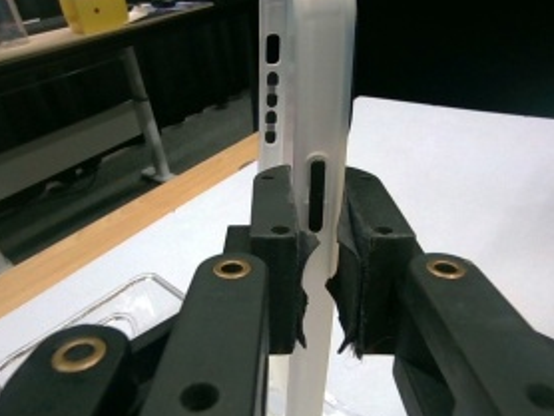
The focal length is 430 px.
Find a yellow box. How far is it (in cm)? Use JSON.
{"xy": [94, 6], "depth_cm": 116.3}
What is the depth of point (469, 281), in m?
0.072
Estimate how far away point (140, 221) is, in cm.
49.4
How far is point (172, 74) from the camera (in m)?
2.363
